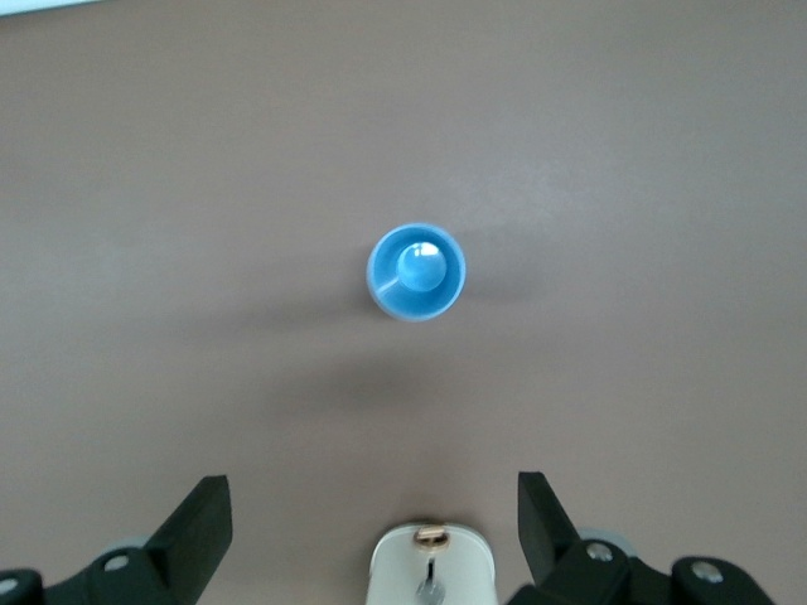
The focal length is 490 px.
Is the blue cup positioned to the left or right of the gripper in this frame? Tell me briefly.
Right, judging by the image.
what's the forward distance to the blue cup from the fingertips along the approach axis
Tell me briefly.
Estimated 34.6 centimeters.
